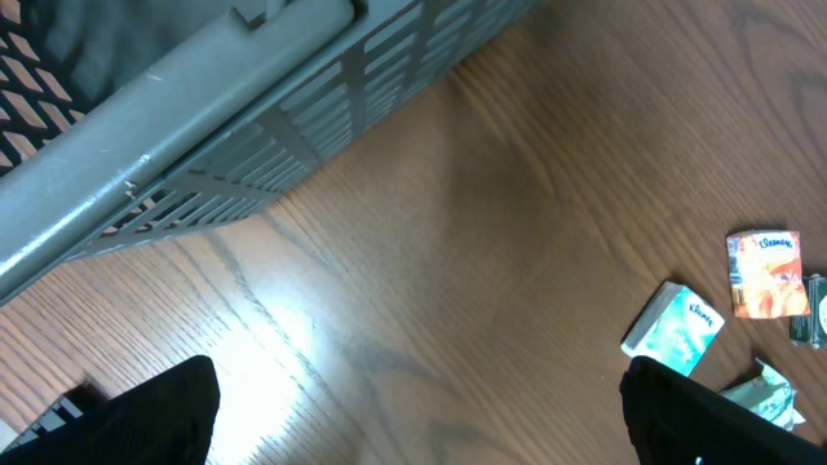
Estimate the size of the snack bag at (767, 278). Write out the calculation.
Physical span ≈ 7.4 cm
Endpoints: (763, 231), (772, 317)
Span in pixels = √((772 - 763)² + (317 - 231)²) = 86 px
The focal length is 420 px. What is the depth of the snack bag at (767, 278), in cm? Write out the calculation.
Distance from the camera = focal length · physical span / span in pixels = 420 · 7.4 / 86 = 36.1 cm
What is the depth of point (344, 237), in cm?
35.4
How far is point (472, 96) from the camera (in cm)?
36.5
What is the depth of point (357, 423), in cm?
35.2
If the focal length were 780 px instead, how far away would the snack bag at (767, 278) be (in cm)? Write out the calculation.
Distance from the camera = focal length · physical span / span in pixels = 780 · 7.4 / 86 = 67.1 cm
